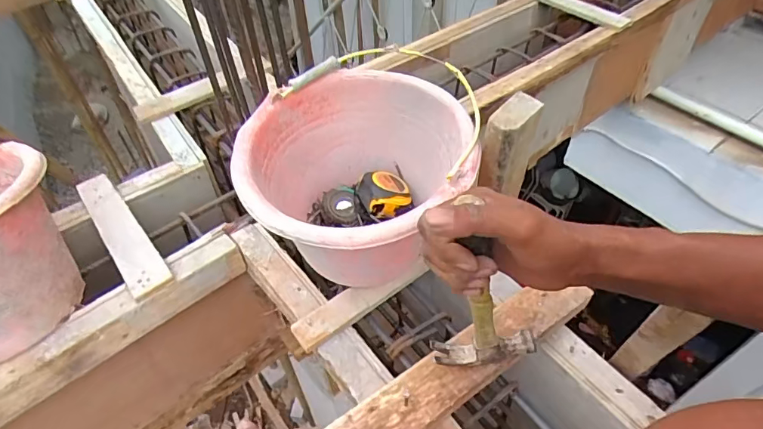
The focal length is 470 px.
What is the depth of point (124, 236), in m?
0.711
